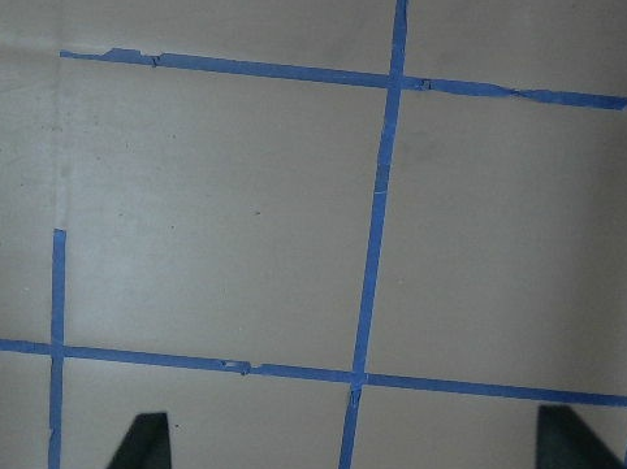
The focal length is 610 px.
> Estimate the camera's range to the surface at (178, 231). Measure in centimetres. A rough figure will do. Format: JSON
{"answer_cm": 47}
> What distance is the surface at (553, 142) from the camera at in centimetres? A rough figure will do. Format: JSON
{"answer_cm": 46}
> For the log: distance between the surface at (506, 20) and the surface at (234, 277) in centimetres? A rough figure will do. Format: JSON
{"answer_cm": 28}
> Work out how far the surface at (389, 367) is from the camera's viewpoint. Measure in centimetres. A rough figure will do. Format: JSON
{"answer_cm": 50}
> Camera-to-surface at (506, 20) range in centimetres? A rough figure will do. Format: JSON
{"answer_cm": 44}
